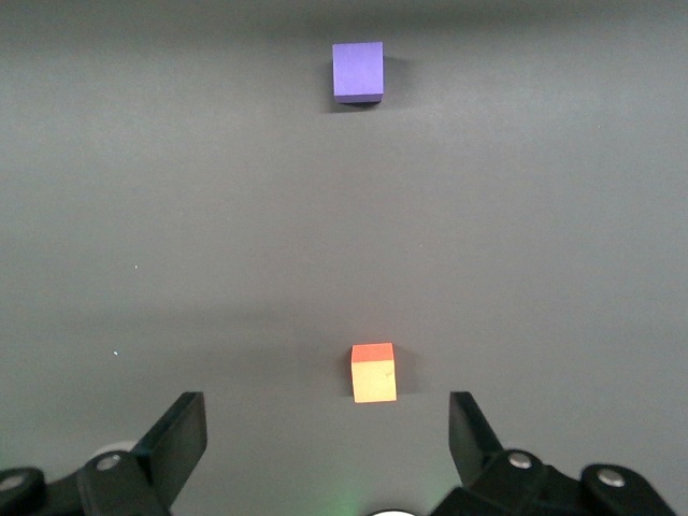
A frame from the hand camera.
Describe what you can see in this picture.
Two small coloured blocks, one purple and one orange and yellow, sit apart on a plain grey surface, with black gripper fingers at the bottom corners.
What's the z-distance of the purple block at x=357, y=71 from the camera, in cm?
51.1 cm
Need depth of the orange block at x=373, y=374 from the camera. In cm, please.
59.1 cm
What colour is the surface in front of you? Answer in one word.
Grey
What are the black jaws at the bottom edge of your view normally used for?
They are used for gripping and picking up objects.
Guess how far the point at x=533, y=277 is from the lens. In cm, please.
61.2 cm
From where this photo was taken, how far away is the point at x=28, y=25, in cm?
57.2 cm
